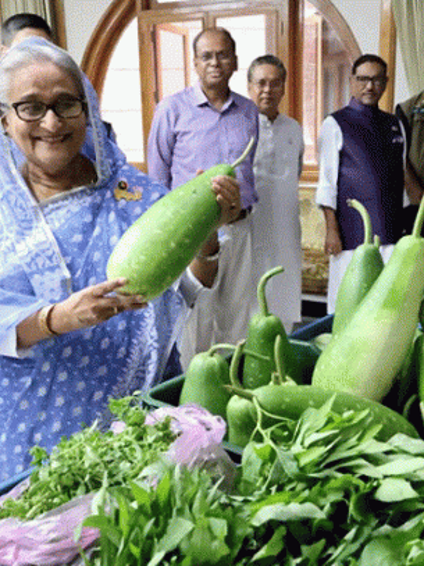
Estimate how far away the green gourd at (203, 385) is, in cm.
108.1
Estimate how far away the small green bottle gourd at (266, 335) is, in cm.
111.6
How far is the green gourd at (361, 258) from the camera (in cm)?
116.1
